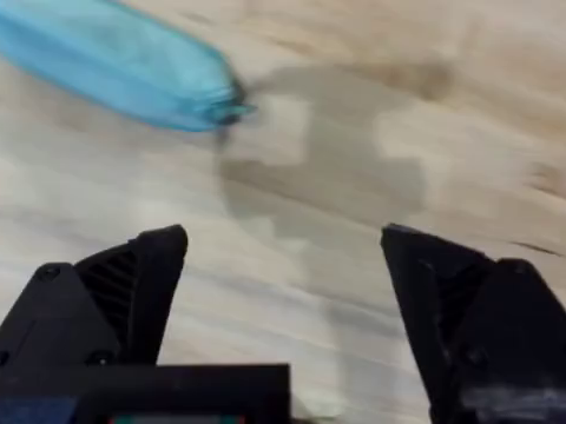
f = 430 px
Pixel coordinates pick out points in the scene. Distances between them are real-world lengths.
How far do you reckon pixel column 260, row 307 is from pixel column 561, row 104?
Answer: Approx. 365 millimetres.
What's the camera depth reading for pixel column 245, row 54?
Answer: Approx. 398 millimetres.
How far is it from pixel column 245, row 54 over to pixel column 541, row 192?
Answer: Approx. 326 millimetres.
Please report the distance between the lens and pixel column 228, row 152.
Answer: Approx. 420 millimetres.
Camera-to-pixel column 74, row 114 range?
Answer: Approx. 406 millimetres.
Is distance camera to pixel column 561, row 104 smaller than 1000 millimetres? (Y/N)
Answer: Y.
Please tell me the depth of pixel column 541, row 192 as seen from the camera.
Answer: Approx. 439 millimetres.
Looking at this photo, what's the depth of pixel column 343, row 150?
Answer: Approx. 423 millimetres.
